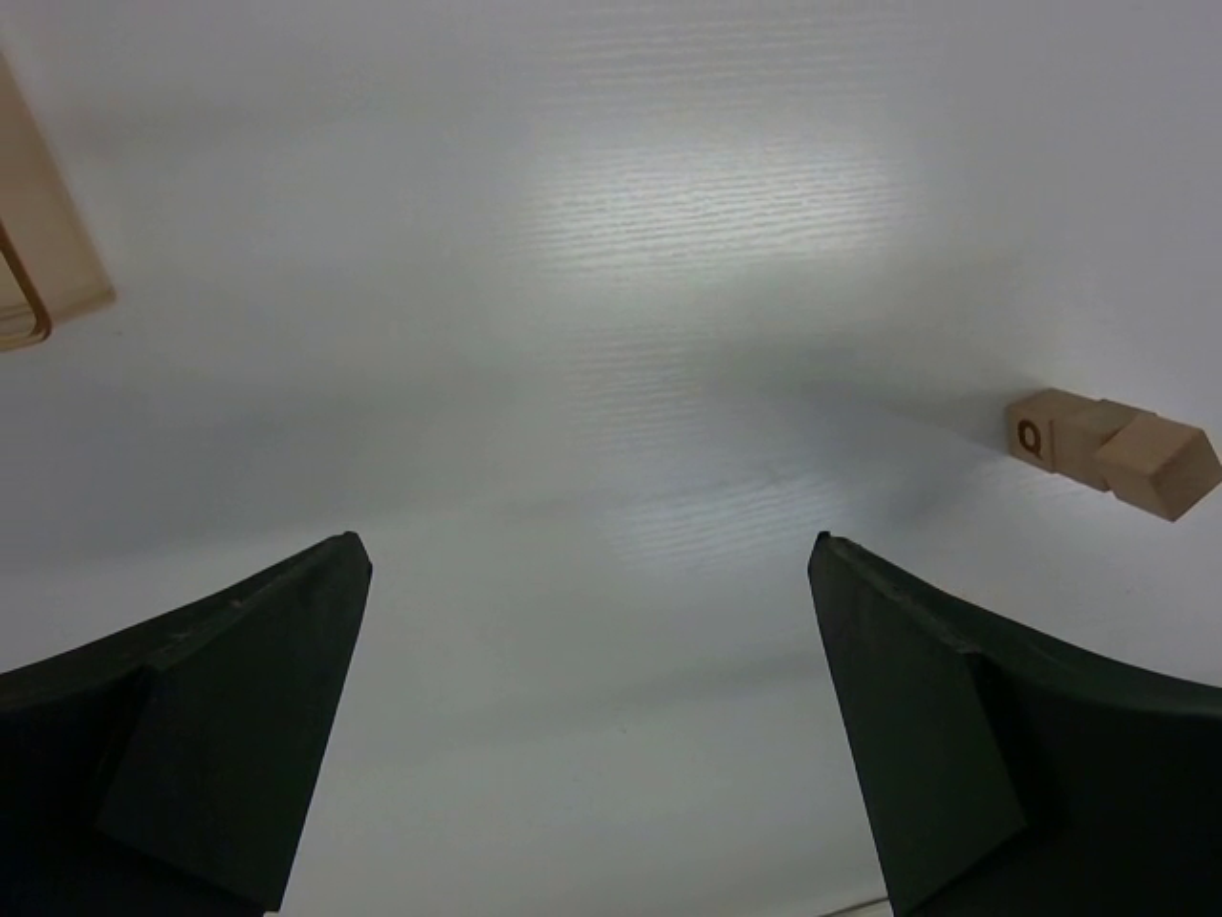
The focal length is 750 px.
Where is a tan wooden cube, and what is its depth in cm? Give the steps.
Pixel: (1079, 434)
Opposite edges: (1071, 476), (1106, 400)
Apparent size = √((1106 - 1071)² + (476 - 400)²) = 84 px
Real size ≈ 3.9 cm
Distance = focal length × real size / apparent size = 750 × 3.9 / 84 = 34.8 cm
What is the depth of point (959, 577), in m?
0.408
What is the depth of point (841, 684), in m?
0.133
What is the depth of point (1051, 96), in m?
0.333
